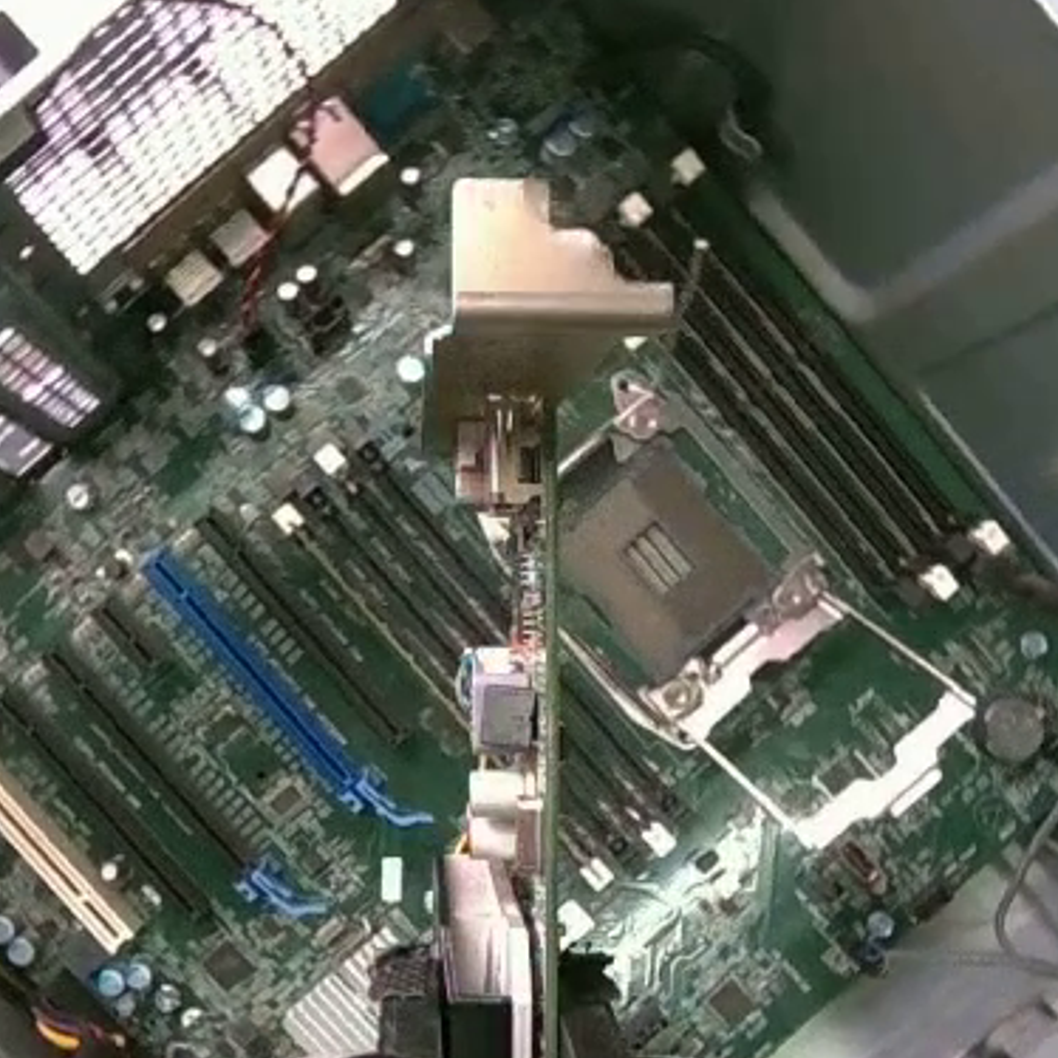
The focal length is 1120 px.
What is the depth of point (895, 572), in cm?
34.1
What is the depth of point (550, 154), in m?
0.334
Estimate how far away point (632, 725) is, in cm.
34.4
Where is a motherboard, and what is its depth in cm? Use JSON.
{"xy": [165, 722], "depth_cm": 33.8}
